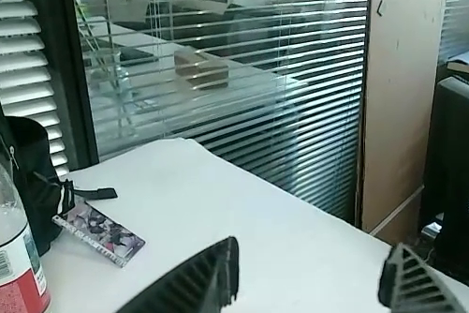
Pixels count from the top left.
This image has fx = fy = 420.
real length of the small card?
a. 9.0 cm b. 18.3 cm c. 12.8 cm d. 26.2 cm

a

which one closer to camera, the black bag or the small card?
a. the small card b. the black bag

b

